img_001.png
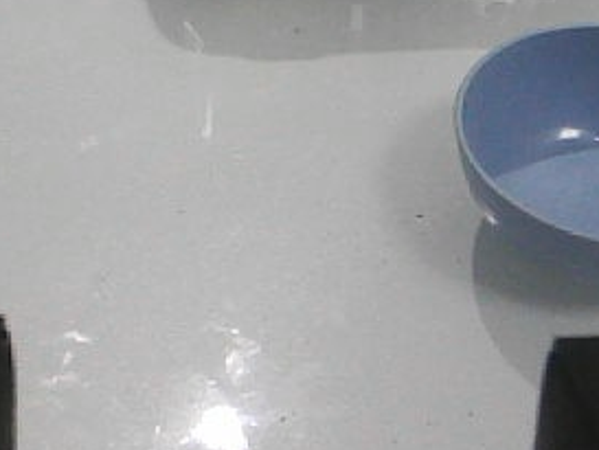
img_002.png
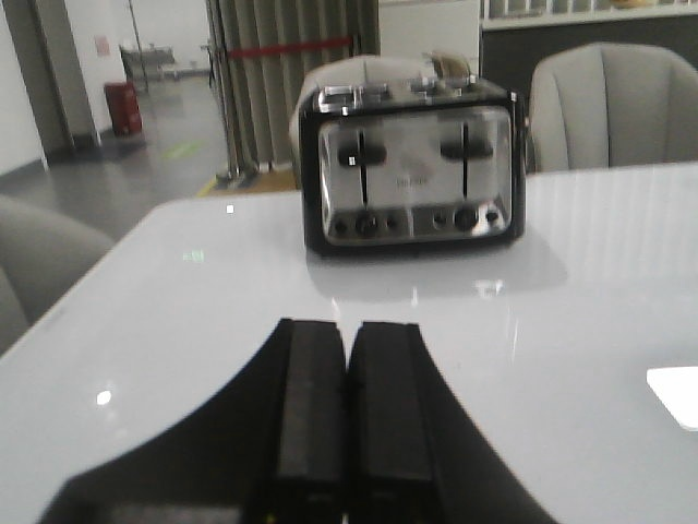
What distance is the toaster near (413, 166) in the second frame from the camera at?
~23.9 inches
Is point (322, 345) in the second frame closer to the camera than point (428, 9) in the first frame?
yes
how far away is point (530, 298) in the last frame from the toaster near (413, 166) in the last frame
~7.5 inches
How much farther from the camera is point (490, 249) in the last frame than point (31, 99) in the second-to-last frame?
3.9 inches
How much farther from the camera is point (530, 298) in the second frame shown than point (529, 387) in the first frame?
4.1 inches
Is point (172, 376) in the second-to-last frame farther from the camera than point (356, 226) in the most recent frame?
no
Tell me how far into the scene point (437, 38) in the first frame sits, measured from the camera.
~22.8 inches
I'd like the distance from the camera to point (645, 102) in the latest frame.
~54.8 inches
